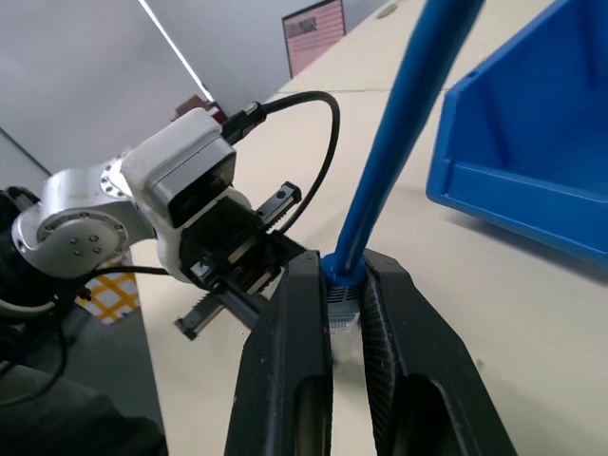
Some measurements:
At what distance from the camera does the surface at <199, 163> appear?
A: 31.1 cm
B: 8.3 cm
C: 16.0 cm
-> C
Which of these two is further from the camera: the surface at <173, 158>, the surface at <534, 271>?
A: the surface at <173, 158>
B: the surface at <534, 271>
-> B
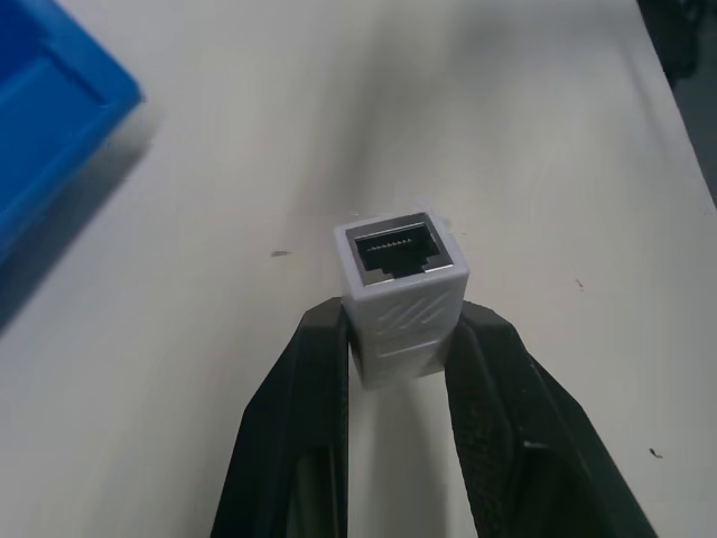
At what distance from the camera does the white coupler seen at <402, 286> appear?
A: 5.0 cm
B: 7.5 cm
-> B
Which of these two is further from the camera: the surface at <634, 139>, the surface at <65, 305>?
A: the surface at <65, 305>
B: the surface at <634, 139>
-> B
